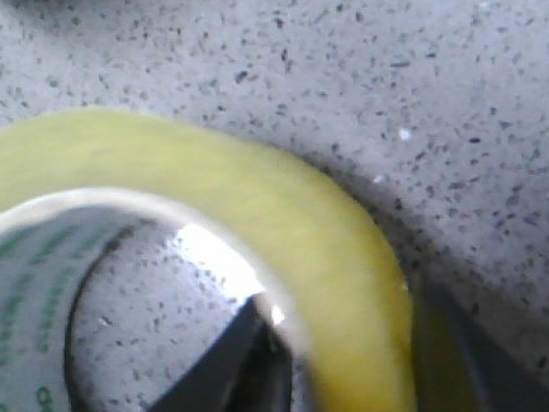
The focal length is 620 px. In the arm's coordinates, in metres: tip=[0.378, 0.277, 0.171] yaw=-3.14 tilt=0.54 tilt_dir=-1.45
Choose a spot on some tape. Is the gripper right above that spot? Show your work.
Tape: at (31, 203)
Spot straight below the gripper: (351, 335)
Gap right in the image ≈ -0.060 m
Gap up in the image ≈ 0.026 m
Image right, in the arm's axes = (cos(yaw), sin(yaw)) = (cos(-3.14), sin(-3.14)) = (-1.000, -0.002)
Image up, in the arm's axes = (-sin(yaw), cos(yaw)) = (0.002, -1.000)
Move = gap right × image right + gap up × image up = -0.060 × (-1.000, -0.002) + 0.026 × (0.002, -1.000) = (0.060, -0.026) m
Goal = tip + move = (0.378, 0.277) + (0.060, -0.026) = (0.438, 0.251) m
Distance to move = √(0.060² + (-0.026)²) = 0.065 m
Lined up (within 0.02 m)? 0.065 ≥ 0.02, so no
